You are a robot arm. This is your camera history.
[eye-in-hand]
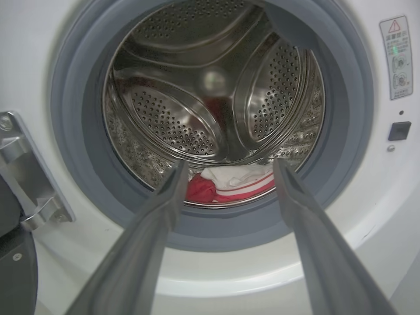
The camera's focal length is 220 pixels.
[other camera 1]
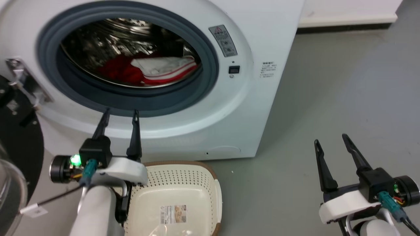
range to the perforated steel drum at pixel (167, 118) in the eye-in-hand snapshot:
64.9 centimetres
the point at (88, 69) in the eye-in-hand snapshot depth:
20.2 centimetres
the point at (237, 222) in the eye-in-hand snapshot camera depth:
34.0 centimetres
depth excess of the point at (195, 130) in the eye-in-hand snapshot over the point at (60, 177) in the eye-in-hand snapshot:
39.4 centimetres
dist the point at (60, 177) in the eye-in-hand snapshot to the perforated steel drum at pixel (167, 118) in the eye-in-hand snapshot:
41.2 centimetres
